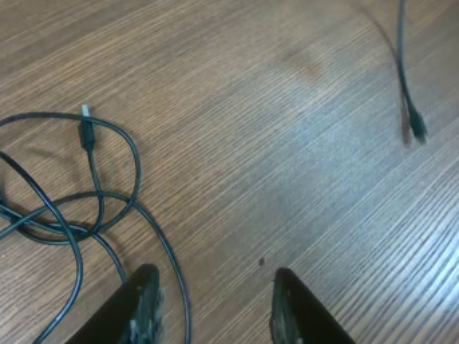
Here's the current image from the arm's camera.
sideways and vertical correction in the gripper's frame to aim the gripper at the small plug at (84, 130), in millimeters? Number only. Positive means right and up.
(-93, -57)
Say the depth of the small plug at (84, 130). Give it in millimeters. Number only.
297
